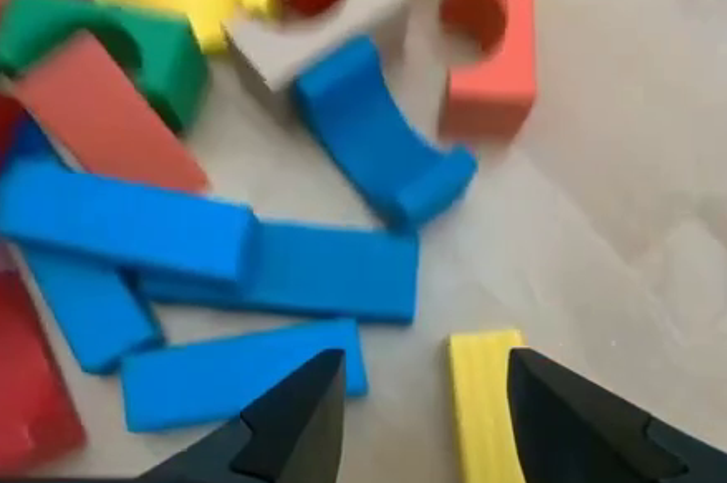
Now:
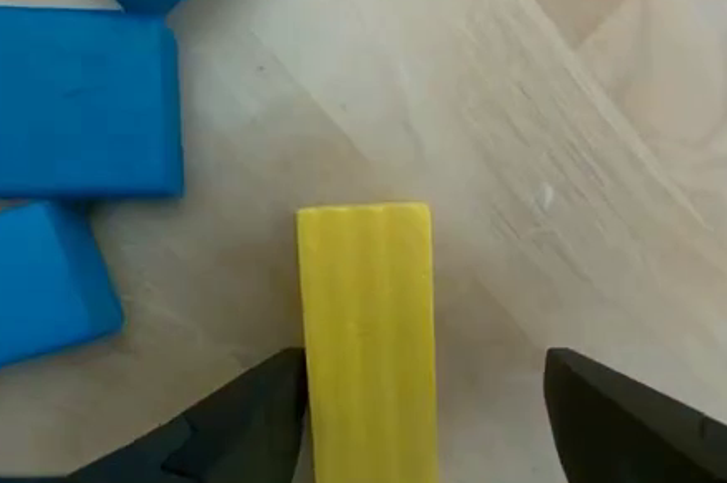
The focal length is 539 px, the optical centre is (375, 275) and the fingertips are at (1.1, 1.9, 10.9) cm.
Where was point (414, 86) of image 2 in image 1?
[536, 279]
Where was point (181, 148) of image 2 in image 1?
[418, 298]
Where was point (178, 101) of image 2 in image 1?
[416, 275]
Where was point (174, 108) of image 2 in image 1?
[414, 277]
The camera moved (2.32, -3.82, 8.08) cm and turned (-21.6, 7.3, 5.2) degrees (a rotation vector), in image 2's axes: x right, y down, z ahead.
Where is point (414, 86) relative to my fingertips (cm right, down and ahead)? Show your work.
Match in image 1: (536, 279)
Lens distortion: small
Corrected for the turn = (536, 279) rotated by (21.6, -7.3, -5.2) degrees = (462, 57)
Shift in x = 462 - 414 = 48 px
Pixels from centre = 462 - 375 = 87 px
Depth = (focal length * move right - pixels from centre * move ahead) / shift = (539 * 2.32 - 87 * 8.08) / 48 = (1250.48 - 702.96) / 48 = 547.52 / 48 = 11.4 cm
Right of the camera = (x - centre x) * depth / focal length = (414 - 375) * 11.4 / 539 = 0.8 cm
Down from the camera = (y - centre y) * depth / focal length = (86 - 275) * 11.4 / 539 = -4.0 cm
From the fingertips = (right, down, depth) - fingertips = (0.8, -4.0, 11.4) - (1.1, 1.9, 10.9) = (-0.3, -5.9, 0.5) cm
Is that point where the fingertips would close? no
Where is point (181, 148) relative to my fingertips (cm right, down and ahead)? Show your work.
Match in image 1: (418, 298)
Lens distortion: small
Corrected for the turn = (418, 298) rotated by (21.6, -7.3, -5.2) degrees = (341, 87)
Shift in x = 341 - 181 = 160 px
Pixels from centre = 341 - 375 = -34 px
Depth = (focal length * move right - pixels from centre * move ahead) / shift = (539 * 2.32 - (-34) * 8.08) / 160 = (1250.48 - (-274.72)) / 160 = 1525.2 / 160 = 9.5 cm
Right of the camera = (x - centre x) * depth / focal length = (181 - 375) * 9.5 / 539 = -3.4 cm
Down from the camera = (y - centre y) * depth / focal length = (148 - 275) * 9.5 / 539 = -2.2 cm
From the fingertips = (right, down, depth) - fingertips = (-3.4, -2.2, 9.5) - (1.1, 1.9, 10.9) = (-4.5, -4.1, -1.4) cm
Is that point where the fingertips would close? no
